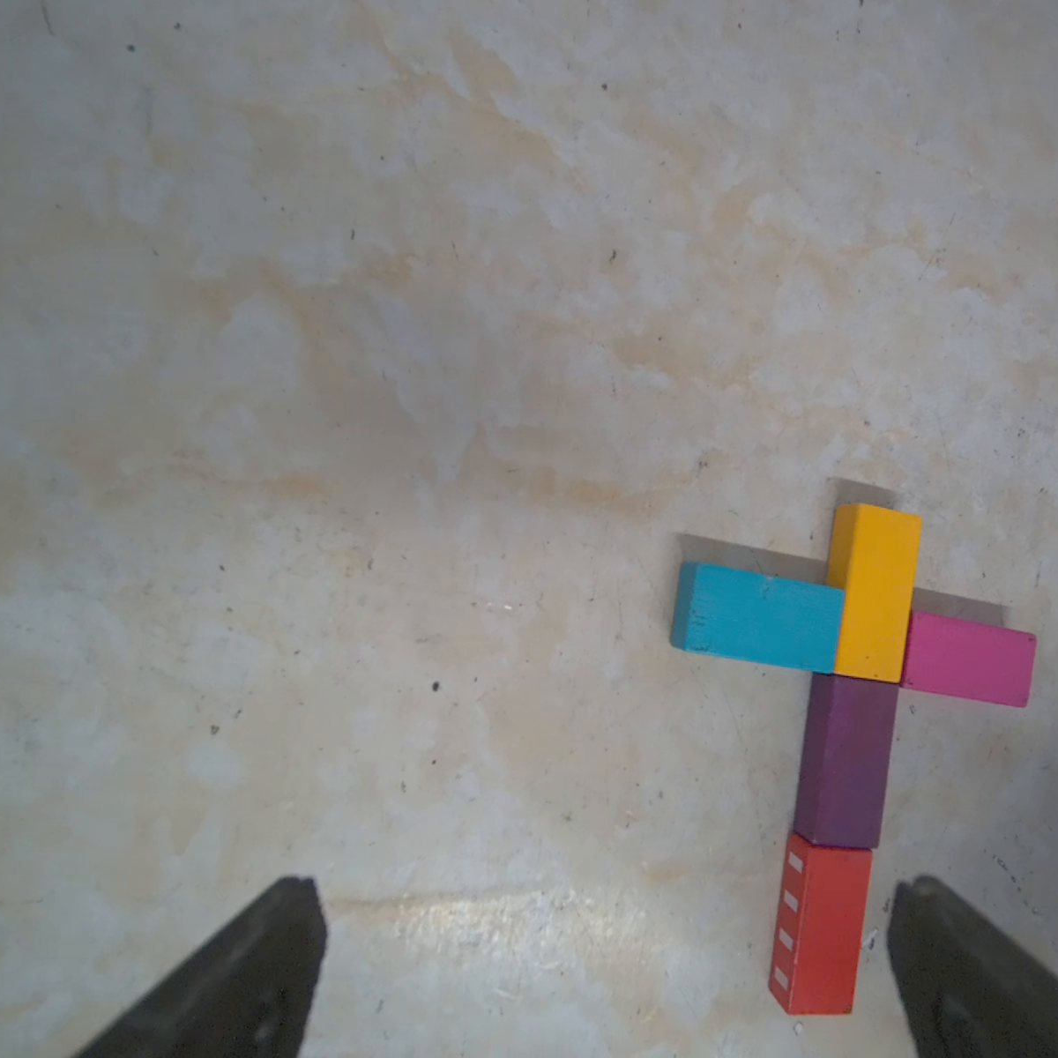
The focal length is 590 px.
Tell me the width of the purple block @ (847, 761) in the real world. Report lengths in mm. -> Maybe 31 mm.
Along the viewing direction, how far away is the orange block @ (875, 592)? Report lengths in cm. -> It's 21.9 cm away.
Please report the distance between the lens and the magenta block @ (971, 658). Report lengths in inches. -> I'd estimate 9.0 in.
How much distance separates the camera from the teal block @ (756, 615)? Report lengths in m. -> The teal block @ (756, 615) sits about 0.209 m away.
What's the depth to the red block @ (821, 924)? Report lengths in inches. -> 8.5 in, roughly.
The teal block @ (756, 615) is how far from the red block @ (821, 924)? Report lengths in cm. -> About 10.8 cm, straight-line.
